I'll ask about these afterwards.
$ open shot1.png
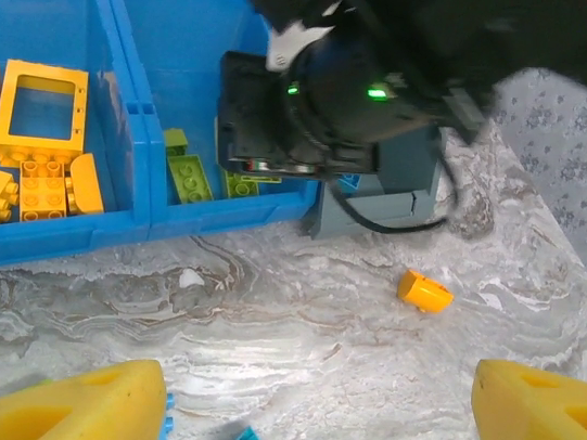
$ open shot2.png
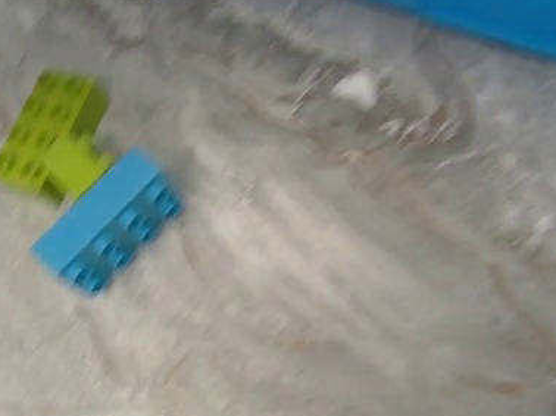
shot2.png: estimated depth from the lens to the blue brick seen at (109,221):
23.8 centimetres
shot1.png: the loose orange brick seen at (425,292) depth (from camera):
43.7 centimetres
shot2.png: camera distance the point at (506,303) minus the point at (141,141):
-5.9 centimetres
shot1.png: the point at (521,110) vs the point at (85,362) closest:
the point at (85,362)
